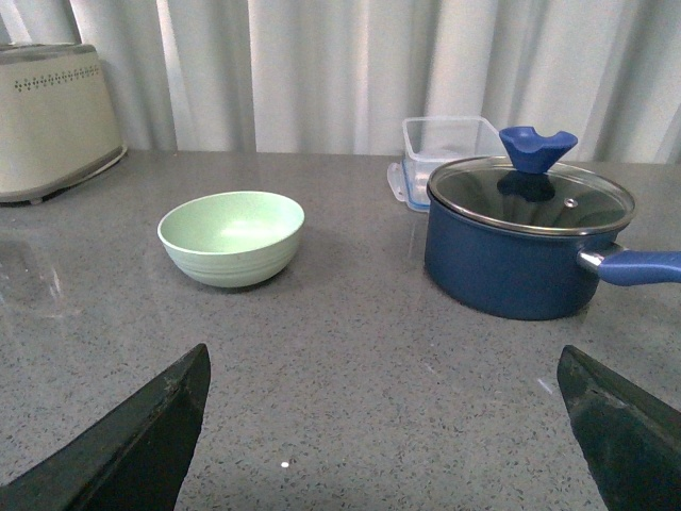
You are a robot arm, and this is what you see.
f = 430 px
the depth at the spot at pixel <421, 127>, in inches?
about 28 in
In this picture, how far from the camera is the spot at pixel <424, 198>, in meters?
about 0.55 m
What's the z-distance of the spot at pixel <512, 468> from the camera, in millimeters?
about 240 mm
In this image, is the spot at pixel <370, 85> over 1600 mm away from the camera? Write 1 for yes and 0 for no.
0
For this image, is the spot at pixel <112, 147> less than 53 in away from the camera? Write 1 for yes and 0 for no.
1
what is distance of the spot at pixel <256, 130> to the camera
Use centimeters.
about 76 cm
